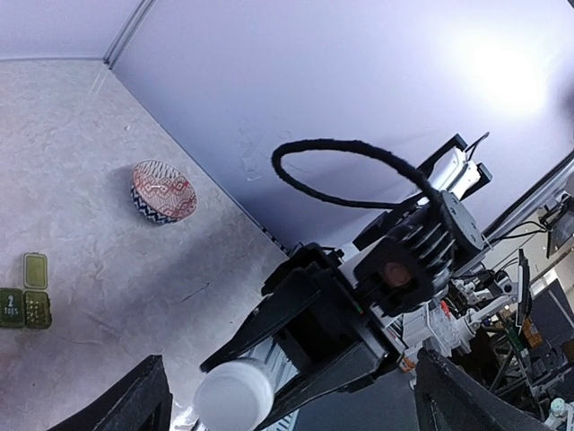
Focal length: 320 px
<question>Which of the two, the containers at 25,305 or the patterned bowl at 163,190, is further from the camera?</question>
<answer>The more distant is the patterned bowl.</answer>
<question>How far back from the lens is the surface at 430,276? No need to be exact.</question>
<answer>The depth is 12 centimetres.</answer>
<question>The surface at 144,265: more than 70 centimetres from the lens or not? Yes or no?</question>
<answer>No</answer>
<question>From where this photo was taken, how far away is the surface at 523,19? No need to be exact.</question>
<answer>It's 47 centimetres away.</answer>
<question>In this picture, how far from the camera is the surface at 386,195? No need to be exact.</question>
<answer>Around 70 centimetres.</answer>
